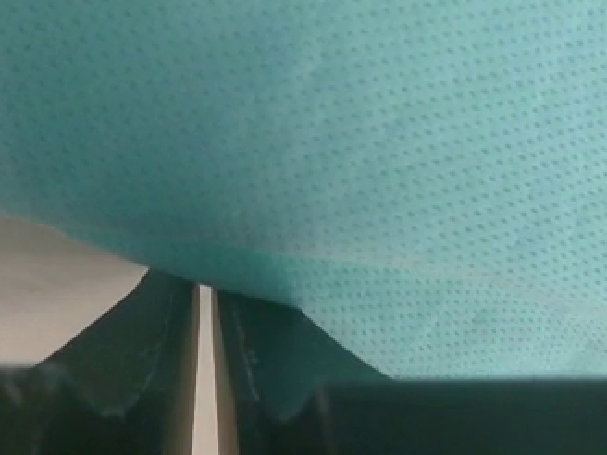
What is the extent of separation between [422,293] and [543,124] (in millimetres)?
39

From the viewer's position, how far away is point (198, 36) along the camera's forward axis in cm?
10.8

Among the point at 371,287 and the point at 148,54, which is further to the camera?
the point at 371,287

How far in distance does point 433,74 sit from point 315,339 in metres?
0.05

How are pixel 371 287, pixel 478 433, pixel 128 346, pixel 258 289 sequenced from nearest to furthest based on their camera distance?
pixel 478 433, pixel 128 346, pixel 258 289, pixel 371 287

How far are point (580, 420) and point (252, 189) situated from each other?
92 mm

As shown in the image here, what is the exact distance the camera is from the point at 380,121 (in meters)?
0.12

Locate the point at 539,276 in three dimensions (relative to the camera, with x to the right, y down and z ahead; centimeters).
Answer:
(4.4, 0.9, 14.6)

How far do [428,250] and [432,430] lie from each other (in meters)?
0.10

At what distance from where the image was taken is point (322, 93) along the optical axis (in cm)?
11.5

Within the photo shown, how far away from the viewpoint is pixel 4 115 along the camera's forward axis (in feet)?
0.37

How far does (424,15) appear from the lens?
0.377 feet

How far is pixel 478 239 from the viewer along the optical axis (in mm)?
135

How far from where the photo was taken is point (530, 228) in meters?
0.14

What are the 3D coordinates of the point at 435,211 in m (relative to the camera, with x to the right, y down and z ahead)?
(0.022, -0.003, 0.129)

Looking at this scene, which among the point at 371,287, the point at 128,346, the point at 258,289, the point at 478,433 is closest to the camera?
the point at 478,433

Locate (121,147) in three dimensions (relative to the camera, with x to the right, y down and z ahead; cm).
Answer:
(-3.1, -1.3, 11.7)

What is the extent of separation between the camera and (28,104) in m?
0.11

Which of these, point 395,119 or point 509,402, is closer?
point 509,402

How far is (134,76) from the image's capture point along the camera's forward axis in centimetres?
11.0

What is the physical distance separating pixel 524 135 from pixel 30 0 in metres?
0.08

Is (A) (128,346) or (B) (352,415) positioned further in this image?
(A) (128,346)

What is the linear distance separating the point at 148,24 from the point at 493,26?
0.06 m
